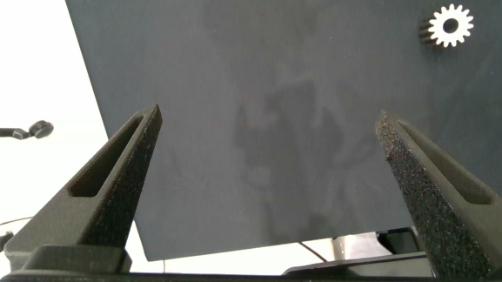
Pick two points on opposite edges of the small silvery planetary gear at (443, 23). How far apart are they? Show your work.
Actual size ≈ 4.1 cm
Edges: (434, 13), (460, 42)
Apparent size = √((460 − 434)² + (42 − 13)²) = 39 px
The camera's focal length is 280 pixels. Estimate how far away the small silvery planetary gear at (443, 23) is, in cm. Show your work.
Depth = focal length × actual size / apparent size = 280 × 4.1 / 39 = 29.4 cm
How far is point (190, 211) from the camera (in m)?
0.40
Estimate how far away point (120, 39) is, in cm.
37.1
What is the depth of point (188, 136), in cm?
38.1
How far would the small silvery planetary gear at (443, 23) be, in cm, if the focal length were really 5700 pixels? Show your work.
Depth = focal length × actual size / apparent size = 5700 × 4.1 / 39 = 599.2 cm
